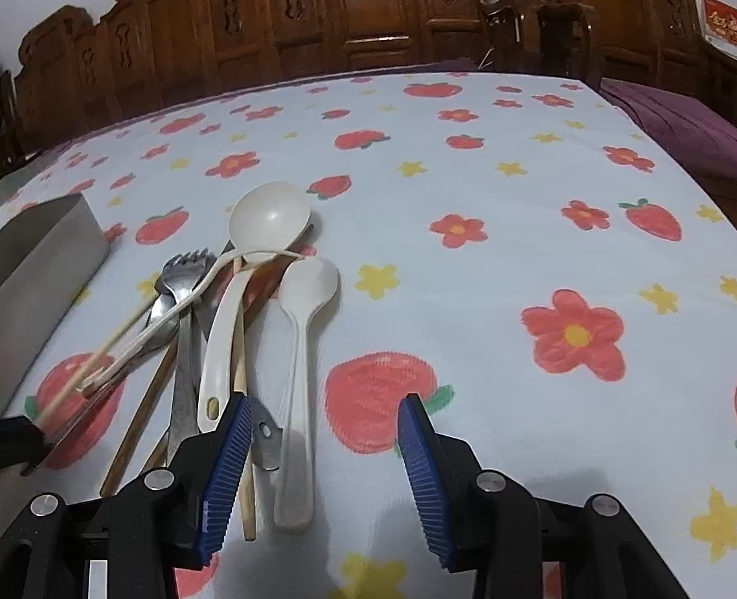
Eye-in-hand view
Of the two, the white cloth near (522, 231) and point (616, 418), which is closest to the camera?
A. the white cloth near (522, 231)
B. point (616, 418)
B.
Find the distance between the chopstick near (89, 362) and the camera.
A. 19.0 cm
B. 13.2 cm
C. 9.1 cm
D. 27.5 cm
A.
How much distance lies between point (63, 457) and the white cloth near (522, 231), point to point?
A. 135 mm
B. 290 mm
B.
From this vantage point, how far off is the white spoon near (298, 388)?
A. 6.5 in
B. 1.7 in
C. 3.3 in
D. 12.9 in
A.
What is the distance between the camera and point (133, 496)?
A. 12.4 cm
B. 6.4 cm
B.
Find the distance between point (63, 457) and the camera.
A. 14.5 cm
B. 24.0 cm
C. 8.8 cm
A.
